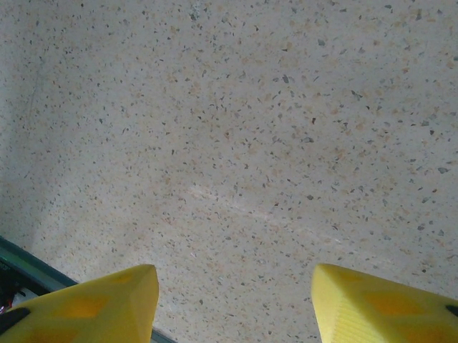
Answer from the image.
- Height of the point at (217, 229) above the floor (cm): 0.0
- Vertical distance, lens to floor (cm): 17.3
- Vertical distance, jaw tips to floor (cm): 10.0
